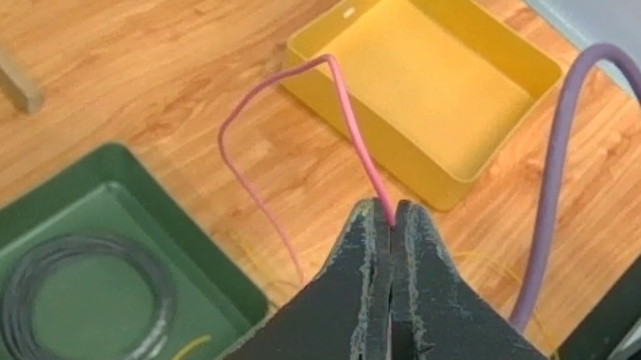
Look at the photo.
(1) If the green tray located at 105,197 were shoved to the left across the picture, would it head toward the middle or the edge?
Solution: the edge
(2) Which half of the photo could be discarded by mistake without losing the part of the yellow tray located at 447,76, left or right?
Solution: left
